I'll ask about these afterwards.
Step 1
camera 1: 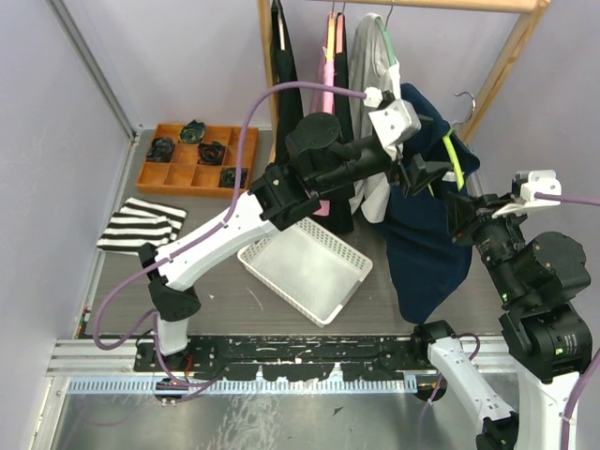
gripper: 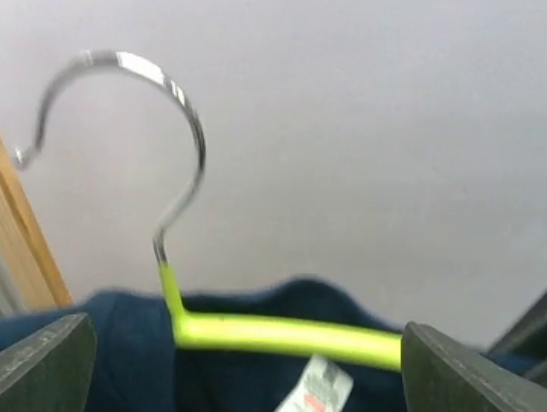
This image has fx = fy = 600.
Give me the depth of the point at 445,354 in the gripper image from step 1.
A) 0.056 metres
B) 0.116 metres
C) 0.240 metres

B

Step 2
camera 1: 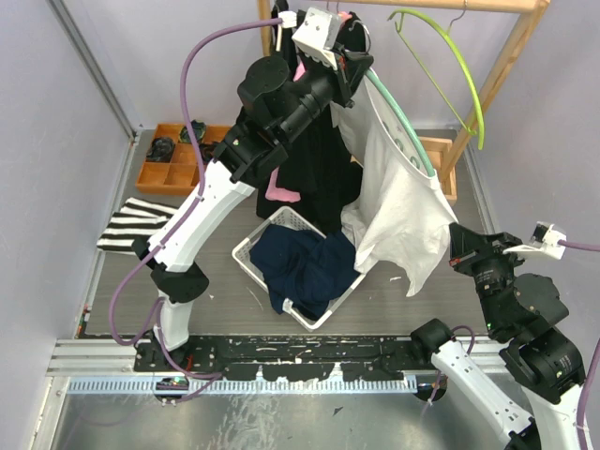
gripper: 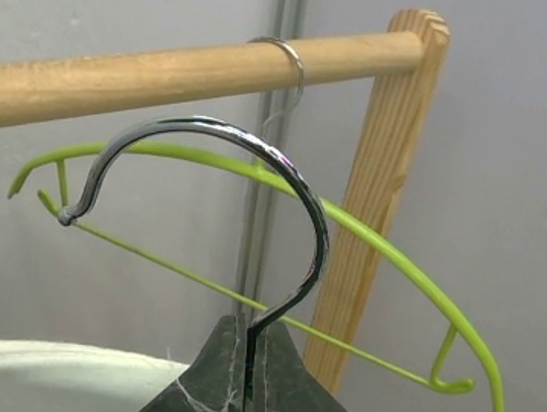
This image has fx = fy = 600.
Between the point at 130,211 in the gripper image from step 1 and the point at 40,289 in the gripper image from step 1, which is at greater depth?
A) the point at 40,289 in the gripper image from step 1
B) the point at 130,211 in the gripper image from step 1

B

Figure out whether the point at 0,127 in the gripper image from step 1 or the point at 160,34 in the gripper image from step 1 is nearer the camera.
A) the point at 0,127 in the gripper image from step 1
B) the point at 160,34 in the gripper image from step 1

B

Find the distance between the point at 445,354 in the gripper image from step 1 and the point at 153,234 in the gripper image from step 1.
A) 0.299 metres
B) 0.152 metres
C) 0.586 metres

C

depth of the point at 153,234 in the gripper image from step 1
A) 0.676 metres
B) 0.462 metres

A

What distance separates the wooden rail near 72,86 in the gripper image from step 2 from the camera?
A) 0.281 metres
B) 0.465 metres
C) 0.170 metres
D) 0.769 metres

A

